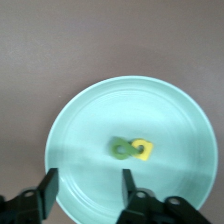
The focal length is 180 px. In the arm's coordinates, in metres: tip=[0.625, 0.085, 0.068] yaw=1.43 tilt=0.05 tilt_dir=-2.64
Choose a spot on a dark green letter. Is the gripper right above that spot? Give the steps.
Dark green letter: at (119, 148)
Spot straight below the gripper: (95, 156)
Offset right in the picture ~ 0.031 m
Offset up in the picture ~ 0.010 m
Picture right, in the arm's axes = (cos(yaw), sin(yaw)) = (cos(1.43), sin(1.43)) = (0.140, 0.990)
Picture up, in the arm's axes = (-sin(yaw), cos(yaw)) = (-0.990, 0.140)
Move = offset right * picture right + offset up * picture up = 0.031 * (0.140, 0.990) + 0.010 * (-0.990, 0.140) = (-0.006, 0.032) m
Goal = tip + move = (0.625, 0.085) + (-0.006, 0.032) = (0.619, 0.117) m
Distance to move = sqrt((-0.006)**2 + 0.032**2) = 0.033 m
Lined up (within 0.02 m)? 0.033 >= 0.02, so no
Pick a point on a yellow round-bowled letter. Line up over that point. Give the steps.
Yellow round-bowled letter: at (144, 150)
Spot straight below the gripper: (95, 156)
Offset right in the picture ~ 0.060 m
Offset up in the picture ~ 0.009 m
Picture right, in the arm's axes = (cos(yaw), sin(yaw)) = (cos(1.43), sin(1.43)) = (0.140, 0.990)
Picture up, in the arm's axes = (-sin(yaw), cos(yaw)) = (-0.990, 0.140)
Move = offset right * picture right + offset up * picture up = 0.060 * (0.140, 0.990) + 0.009 * (-0.990, 0.140) = (-0.001, 0.061) m
Goal = tip + move = (0.625, 0.085) + (-0.001, 0.061) = (0.624, 0.146) m
Distance to move = sqrt((-0.001)**2 + 0.061**2) = 0.061 m
Lined up already (within 0.02 m)? 0.061 >= 0.02, so no
